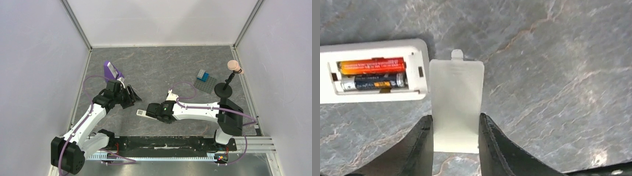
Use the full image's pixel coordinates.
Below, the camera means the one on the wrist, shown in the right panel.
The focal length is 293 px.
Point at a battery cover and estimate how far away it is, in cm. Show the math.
Pixel: (456, 88)
Edges: (432, 100), (481, 102)
Size in the image = √((481 - 432)² + (102 - 100)²) = 49 px
True size ≈ 2.3 cm
Distance = focal length · true size / size in the image = 293 · 2.3 / 49 = 13.8 cm
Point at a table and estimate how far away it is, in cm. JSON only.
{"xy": [579, 27], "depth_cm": 17.7}
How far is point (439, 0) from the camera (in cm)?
18.1
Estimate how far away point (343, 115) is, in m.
0.222
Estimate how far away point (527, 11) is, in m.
0.177
